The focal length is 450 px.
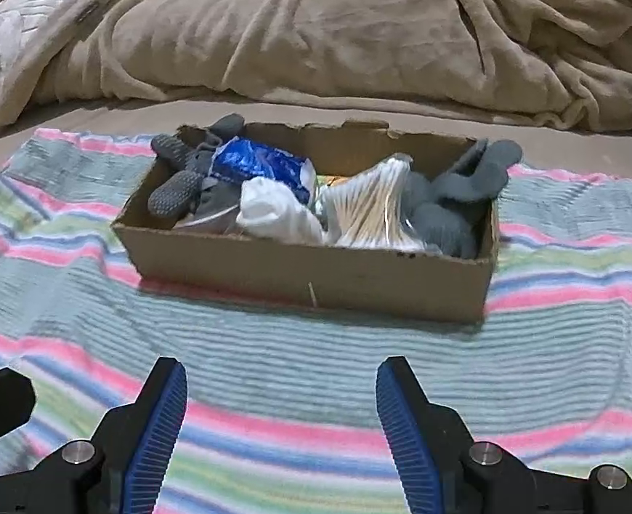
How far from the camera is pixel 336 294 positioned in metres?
0.29

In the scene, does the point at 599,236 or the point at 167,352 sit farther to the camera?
the point at 599,236

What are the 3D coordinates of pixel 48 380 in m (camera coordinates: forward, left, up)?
(0.263, 0.185, -0.088)

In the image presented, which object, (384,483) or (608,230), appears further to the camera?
(608,230)

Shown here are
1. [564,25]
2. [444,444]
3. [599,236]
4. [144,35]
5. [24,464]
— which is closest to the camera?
[444,444]

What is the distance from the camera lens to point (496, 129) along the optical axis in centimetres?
49.9

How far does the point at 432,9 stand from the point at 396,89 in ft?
0.37

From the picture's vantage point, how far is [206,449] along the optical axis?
0.25 meters

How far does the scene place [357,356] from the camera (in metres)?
0.27

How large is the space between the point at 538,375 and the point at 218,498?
8.08 inches

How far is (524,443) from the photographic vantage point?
222 millimetres

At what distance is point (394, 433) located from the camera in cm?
10.4

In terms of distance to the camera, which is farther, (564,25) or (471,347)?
(564,25)

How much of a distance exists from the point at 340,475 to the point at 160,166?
263mm

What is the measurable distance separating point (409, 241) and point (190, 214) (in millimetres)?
169

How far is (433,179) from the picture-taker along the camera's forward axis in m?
0.34

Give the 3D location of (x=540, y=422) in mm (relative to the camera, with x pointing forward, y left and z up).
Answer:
(228, -134, -97)

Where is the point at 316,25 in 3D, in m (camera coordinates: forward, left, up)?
(0.499, -0.004, 0.283)

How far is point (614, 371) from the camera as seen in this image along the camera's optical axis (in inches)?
9.20

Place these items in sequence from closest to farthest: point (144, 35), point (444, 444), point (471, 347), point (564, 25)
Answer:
1. point (444, 444)
2. point (471, 347)
3. point (564, 25)
4. point (144, 35)

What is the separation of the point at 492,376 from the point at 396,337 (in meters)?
0.07

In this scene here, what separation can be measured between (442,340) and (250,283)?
5.23 inches

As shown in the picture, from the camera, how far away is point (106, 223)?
404mm
